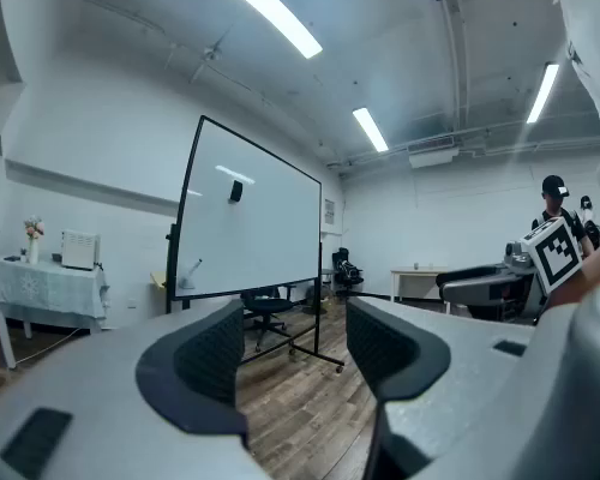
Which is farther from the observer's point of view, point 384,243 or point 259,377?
point 384,243

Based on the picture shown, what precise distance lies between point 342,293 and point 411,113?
402.3 centimetres

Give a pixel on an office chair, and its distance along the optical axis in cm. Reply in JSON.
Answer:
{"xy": [265, 303], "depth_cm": 208.6}

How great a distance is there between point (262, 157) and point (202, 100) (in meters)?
1.811

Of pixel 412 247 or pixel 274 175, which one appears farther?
pixel 412 247

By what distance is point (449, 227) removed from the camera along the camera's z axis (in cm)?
321.8

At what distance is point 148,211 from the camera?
1.590 metres

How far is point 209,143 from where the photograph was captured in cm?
79.3

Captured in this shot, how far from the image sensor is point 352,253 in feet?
14.544

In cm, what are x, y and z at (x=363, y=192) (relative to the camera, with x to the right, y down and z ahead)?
(161.3, -118.1, 437.1)

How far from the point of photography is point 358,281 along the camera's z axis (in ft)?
13.066

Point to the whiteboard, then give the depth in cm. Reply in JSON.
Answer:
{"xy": [252, 208], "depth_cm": 105.5}

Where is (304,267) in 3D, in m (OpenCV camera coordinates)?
(0.035, 0.223, 1.497)

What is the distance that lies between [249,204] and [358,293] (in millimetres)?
3918

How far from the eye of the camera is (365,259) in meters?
4.237

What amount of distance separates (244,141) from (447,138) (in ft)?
11.974

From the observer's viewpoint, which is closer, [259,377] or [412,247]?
[259,377]

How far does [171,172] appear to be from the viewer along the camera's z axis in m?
1.682

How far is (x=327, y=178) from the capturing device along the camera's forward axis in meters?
4.084
